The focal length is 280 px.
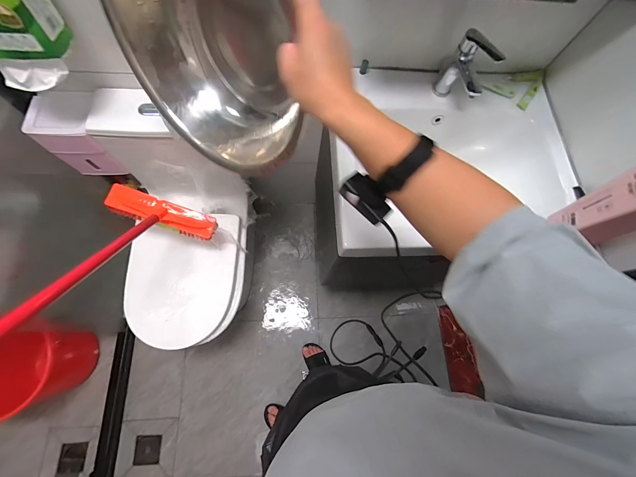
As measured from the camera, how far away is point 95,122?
73.8 cm

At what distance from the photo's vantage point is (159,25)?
475mm

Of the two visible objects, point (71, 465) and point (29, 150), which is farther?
point (71, 465)

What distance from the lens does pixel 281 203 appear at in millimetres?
1488

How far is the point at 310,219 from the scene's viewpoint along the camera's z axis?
5.015ft

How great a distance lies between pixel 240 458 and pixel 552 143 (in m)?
1.579

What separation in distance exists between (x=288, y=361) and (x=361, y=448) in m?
1.105

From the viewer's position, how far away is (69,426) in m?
1.239

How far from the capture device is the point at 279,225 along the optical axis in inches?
59.19

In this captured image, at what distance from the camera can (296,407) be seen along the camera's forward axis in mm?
489

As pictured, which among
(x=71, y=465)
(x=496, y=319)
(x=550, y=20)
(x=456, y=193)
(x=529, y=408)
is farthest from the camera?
(x=71, y=465)

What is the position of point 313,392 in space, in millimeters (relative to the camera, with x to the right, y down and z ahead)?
(-8, 273, 496)

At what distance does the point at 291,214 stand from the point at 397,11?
3.313 feet

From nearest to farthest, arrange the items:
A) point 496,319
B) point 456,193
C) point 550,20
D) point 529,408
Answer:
point 529,408 < point 496,319 < point 456,193 < point 550,20

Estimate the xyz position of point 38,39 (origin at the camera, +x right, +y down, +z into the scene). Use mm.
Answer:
(-535, -380, 534)

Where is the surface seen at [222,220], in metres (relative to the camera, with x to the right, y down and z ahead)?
(-0.341, -0.066, 0.995)

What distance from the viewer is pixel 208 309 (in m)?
0.935

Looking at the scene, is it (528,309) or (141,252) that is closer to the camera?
(528,309)

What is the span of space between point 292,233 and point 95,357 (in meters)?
1.095

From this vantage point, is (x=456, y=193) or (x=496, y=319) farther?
(x=456, y=193)

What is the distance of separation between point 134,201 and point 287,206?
31.82 inches

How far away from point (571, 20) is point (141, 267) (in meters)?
1.368

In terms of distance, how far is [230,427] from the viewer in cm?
122.9
